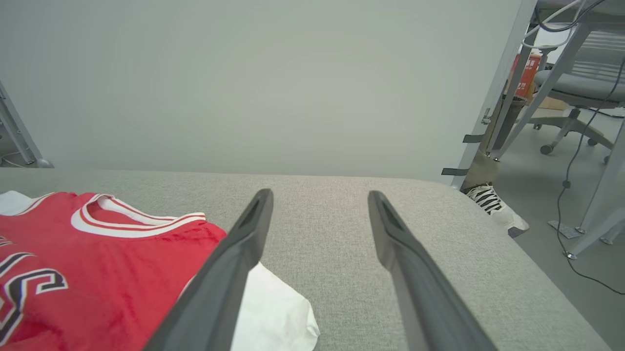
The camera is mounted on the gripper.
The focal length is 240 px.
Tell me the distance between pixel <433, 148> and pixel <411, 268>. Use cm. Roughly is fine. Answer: 59
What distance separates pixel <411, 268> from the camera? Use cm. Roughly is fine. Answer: 7
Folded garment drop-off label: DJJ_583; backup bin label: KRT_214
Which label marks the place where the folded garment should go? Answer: The folded garment should go to the place labelled DJJ_583.
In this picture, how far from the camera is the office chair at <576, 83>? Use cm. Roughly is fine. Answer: 127
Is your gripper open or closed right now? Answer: It is open.
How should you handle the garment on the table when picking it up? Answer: Pinch a fold of the fabric gently and lift it slowly so it doesn't snag or drag.
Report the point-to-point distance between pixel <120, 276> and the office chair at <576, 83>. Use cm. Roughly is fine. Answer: 208
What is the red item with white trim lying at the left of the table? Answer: A jersey-style shirt.
